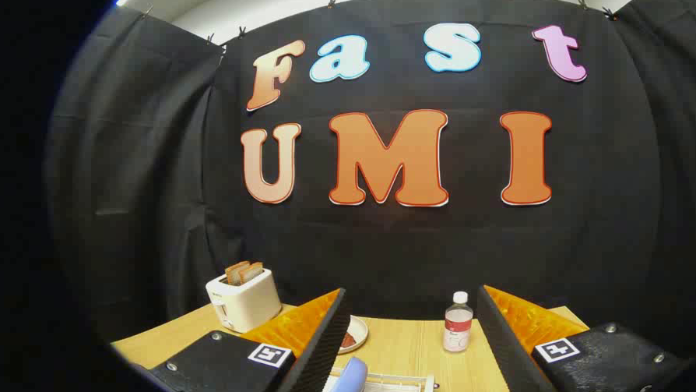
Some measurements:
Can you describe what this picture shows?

A two-fingered gripper reaches over a wooden table holding a toaster with bread, a plate and a bottle, in front of a dark curtain with large colourful letters spelling "Fast UMI".

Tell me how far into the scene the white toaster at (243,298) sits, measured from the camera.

about 53.5 centimetres

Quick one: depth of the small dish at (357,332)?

about 55.6 centimetres

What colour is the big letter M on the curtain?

Orange-brown

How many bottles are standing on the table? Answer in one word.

One

